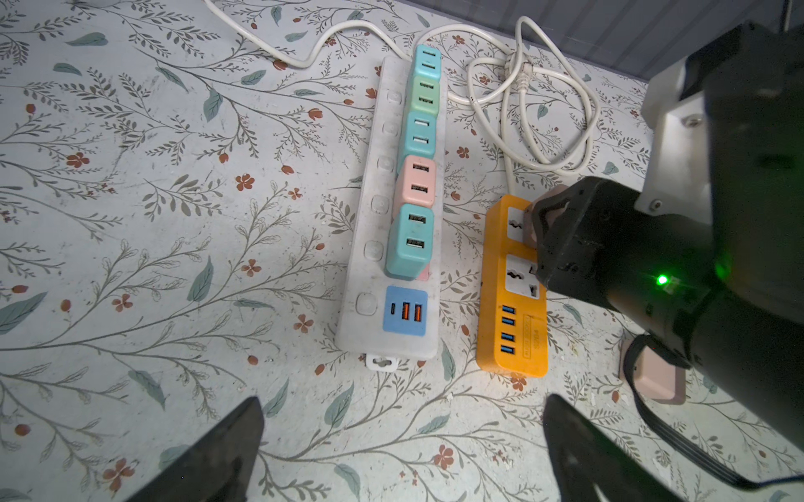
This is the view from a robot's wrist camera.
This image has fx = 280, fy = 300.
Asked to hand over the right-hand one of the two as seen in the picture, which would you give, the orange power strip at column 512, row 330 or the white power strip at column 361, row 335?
the orange power strip

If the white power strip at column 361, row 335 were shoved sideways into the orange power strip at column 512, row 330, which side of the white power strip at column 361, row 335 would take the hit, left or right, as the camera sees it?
right

